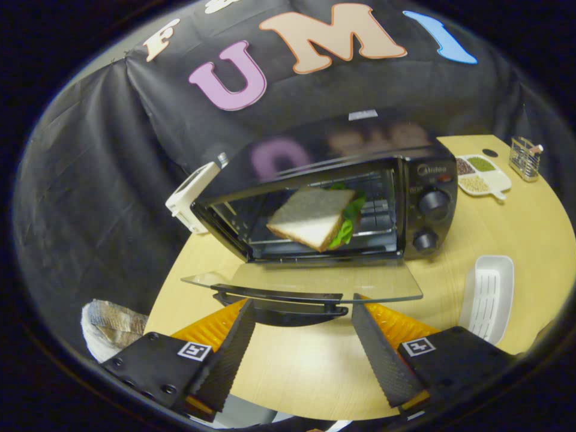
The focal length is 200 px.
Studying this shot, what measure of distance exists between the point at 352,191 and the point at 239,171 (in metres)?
0.16

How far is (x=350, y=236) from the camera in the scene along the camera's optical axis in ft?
0.73

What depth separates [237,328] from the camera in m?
0.10

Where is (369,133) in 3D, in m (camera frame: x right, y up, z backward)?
(0.093, 0.112, -0.197)

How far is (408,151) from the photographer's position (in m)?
0.14

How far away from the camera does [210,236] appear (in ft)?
1.74

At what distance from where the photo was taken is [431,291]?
0.20 m

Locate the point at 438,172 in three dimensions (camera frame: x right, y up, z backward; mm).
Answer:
(126, 45, -127)

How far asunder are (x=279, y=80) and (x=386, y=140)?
0.52 metres

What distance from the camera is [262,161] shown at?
259 millimetres

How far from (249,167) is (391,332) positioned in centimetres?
26.2

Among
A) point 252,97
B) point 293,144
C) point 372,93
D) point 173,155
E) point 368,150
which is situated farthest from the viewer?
point 173,155

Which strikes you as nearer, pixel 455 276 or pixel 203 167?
pixel 455 276

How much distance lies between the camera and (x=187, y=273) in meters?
0.48

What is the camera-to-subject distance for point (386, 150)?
6.05 inches

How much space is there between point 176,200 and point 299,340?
18.87 inches

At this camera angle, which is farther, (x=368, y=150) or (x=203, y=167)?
(x=203, y=167)
